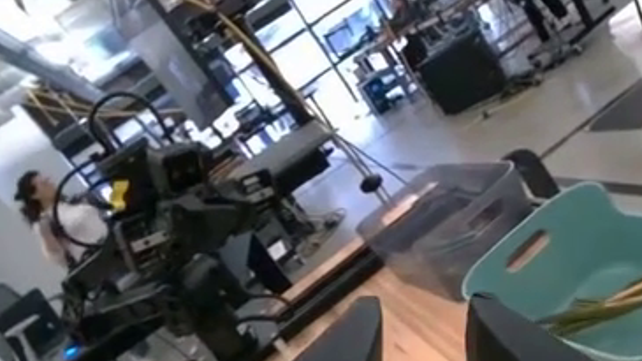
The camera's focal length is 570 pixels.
[request] Which has the lower depth value, the point at <523, 199> or the point at <312, 147>?
[reply] The point at <523, 199>.
[request] Tell me how far into the scene the point at <326, 206> sits, measured from the camera. (in cm)
[reply] About 446.8 centimeters.
[request] Find the depth of the point at <187, 235>. (in cm)
[reply] About 58.4 centimeters.
[request] 32 centimeters — is the point at <227, 354> closer than that to the camera?
[reply] No.
[request] Distance from camera: which is greater, the point at <308, 78> or the point at <574, 265>?
[reply] The point at <308, 78>.
[request] Distance from the point at <187, 235> to the point at <523, 199> in cm?
[reply] About 34.1 centimeters.
[request] Can you estimate how far the point at <308, 78> is from the point at <574, 265> in cm?
[reply] About 513.5 centimeters.
